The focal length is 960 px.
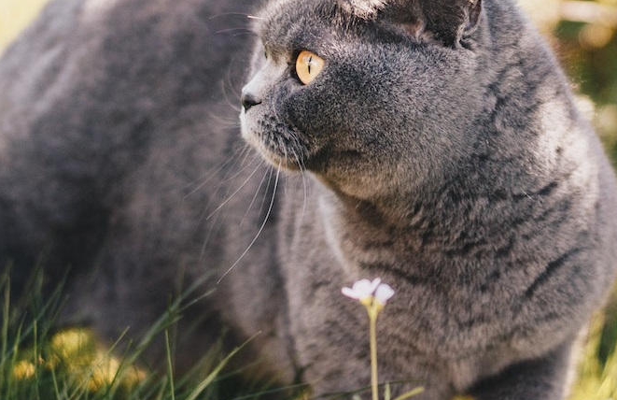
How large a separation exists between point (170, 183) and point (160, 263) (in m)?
0.17

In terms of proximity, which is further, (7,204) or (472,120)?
(7,204)

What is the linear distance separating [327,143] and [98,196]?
2.39ft

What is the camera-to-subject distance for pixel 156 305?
209 cm

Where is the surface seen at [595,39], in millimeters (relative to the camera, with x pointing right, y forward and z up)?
(1031, 3355, 573)

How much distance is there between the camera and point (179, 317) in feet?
6.22

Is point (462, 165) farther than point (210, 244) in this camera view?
No

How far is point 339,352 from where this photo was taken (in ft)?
5.53

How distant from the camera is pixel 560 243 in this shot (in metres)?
1.56

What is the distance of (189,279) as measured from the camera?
2.06 m

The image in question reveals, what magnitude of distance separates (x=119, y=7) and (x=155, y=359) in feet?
2.46

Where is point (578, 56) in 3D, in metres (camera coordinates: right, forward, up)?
(0.84, 2.92, 0.45)

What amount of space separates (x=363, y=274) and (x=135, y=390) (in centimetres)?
47

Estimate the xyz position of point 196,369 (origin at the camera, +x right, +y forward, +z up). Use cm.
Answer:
(-21, 190, -32)

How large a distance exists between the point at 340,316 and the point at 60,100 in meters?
0.78

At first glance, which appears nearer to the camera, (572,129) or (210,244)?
(572,129)

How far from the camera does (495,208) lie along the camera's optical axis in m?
1.53

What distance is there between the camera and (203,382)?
167 centimetres

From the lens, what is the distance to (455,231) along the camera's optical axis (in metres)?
1.54

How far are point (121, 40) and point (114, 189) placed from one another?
0.31 metres

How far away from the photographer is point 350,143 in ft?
4.93
